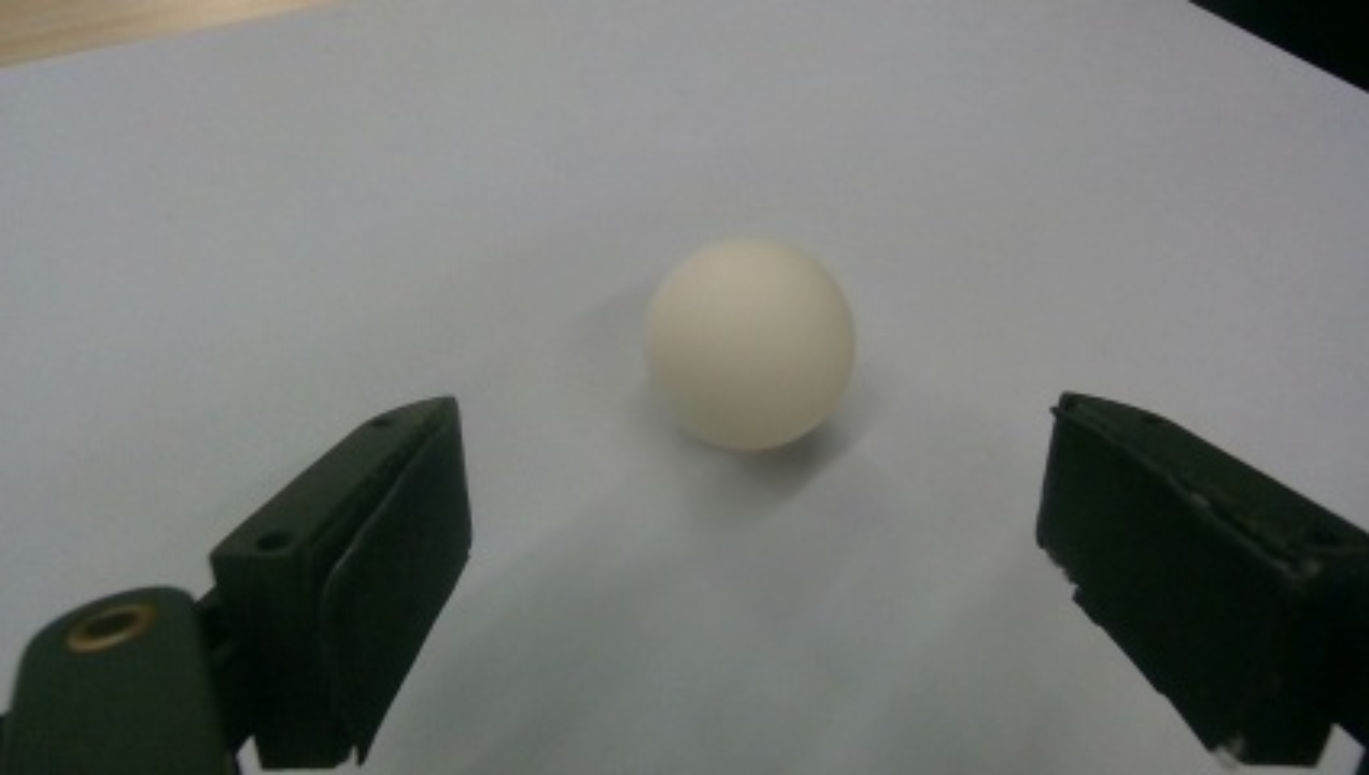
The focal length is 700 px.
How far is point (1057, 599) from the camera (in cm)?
13.3
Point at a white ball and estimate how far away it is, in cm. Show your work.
Location: (747, 343)
Edges: (750, 240), (750, 450)
Size in pixels = 450 - 240 = 210 px
Physical size ≈ 3.8 cm
Distance from the camera = focal length × physical size / size in pixels = 700 × 3.8 / 210 = 12.7 cm
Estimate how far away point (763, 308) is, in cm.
11.7
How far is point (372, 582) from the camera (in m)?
0.068
